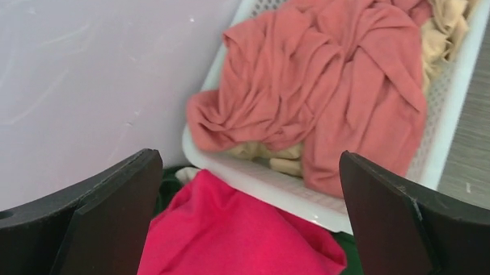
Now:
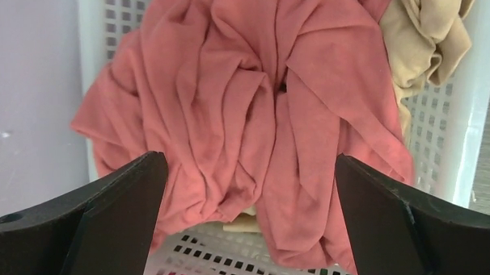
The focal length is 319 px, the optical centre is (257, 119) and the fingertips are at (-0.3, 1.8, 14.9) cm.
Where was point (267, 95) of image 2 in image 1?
[340, 59]
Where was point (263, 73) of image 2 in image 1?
[341, 47]
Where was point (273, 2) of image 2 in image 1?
[360, 11]
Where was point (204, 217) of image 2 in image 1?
[267, 134]
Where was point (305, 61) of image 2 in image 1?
[370, 42]
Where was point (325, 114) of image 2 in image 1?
[375, 71]
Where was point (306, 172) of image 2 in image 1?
[353, 108]
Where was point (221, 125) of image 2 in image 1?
[304, 73]
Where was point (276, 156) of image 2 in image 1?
[334, 98]
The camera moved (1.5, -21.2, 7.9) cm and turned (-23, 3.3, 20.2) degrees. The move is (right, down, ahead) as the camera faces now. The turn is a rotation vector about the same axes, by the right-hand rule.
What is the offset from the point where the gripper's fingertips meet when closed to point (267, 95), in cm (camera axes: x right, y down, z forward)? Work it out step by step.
Same point in image 1: (340, 59)
Lens distortion: small
Corrected for the turn = (340, 59) rotated by (23, -3.3, -20.2) degrees = (279, -118)
Shift in y = -118 - 95 = -213 px
Pixels from centre = -118 - 119 = -237 px
Depth = (focal length × move down - pixels from centre × move ahead) / shift = (319 × (-21.2) - (-237) × 7.9) / (-213) = (-6762.8 - (-1872.3)) / (-213) = -4890.5 / (-213) = 23.0 cm
Right of the camera = (x - centre x) × depth / focal length = (267 - 257) × 23.0 / 319 = 0.7 cm
Down from the camera = (y - centre y) × depth / focal length = (95 - 119) × 23.0 / 319 = -1.7 cm
From the fingertips = (right, down, depth) - fingertips = (0.7, -1.7, 23.0) - (-0.3, 1.8, 14.9) = (1.0, -3.5, 8.1) cm
Between the fingers? no
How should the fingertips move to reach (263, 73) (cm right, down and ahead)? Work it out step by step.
Same point in image 1: (341, 47)
Lens distortion: small
Corrected for the turn = (341, 47) rotated by (23, -3.3, -20.2) degrees = (276, -135)
Shift in y = -135 - 73 = -208 px
Pixels from centre = -135 - 119 = -254 px
Depth = (focal length × move down - pixels from centre × move ahead) / shift = (319 × (-21.2) - (-254) × 7.9) / (-208) = (-6762.8 - (-2006.6)) / (-208) = -4756.2 / (-208) = 22.9 cm
Right of the camera = (x - centre x) × depth / focal length = (263 - 257) × 22.9 / 319 = 0.4 cm
Down from the camera = (y - centre y) × depth / focal length = (73 - 119) × 22.9 / 319 = -3.3 cm
From the fingertips = (right, down, depth) - fingertips = (0.4, -3.3, 22.9) - (-0.3, 1.8, 14.9) = (0.7, -5.1, 8.0) cm
Between the fingers? no
